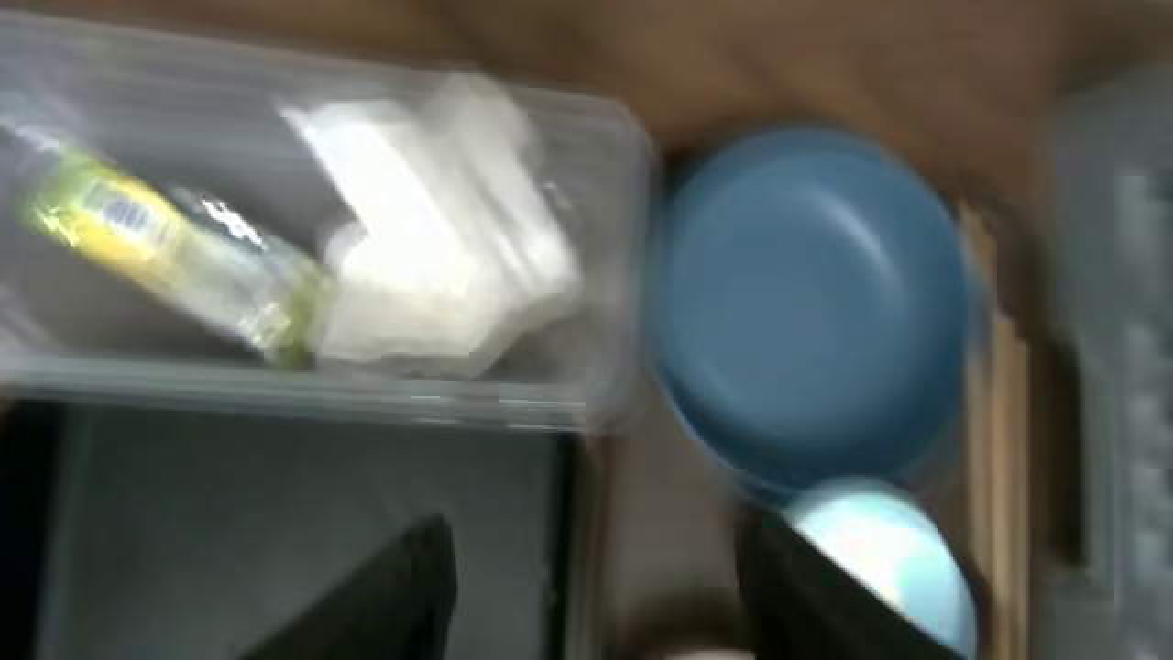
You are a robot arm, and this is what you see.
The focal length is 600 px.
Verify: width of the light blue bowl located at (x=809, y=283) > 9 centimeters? Yes.
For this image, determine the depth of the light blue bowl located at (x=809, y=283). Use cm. 37.5
